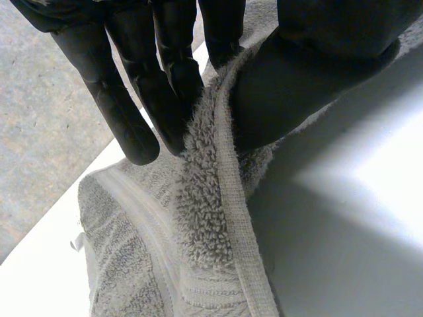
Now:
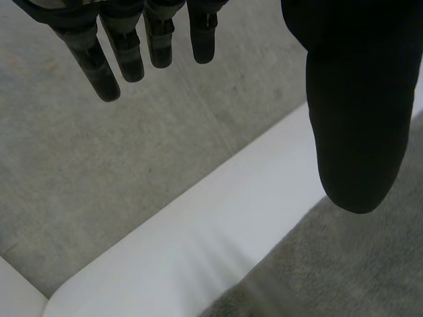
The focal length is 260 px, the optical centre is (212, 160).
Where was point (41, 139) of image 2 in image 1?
out of view
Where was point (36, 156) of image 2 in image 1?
out of view
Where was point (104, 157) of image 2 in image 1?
[9, 121]
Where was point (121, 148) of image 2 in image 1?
[27, 108]
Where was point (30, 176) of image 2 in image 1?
out of view
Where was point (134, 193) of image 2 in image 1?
[57, 152]
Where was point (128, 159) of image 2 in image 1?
[39, 118]
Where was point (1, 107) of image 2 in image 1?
out of view
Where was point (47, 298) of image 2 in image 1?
out of view
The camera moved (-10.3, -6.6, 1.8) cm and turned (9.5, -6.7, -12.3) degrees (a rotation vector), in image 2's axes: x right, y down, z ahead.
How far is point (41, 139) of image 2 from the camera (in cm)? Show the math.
Match in image 1: out of view, so can't triangulate
Depth ≈ 55.5 cm
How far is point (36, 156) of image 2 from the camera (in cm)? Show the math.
Match in image 1: out of view, so can't triangulate
Depth ≈ 55.5 cm
